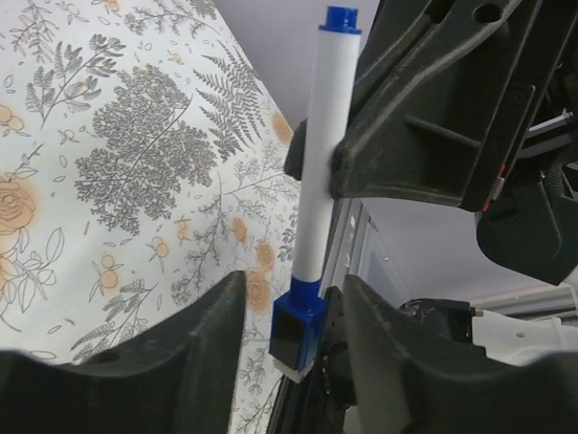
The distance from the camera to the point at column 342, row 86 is 94 mm.
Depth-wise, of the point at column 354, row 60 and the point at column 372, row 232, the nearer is the point at column 354, row 60.
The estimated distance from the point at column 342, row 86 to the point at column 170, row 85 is 288 mm.
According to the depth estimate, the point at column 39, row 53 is 255 mm from the camera.
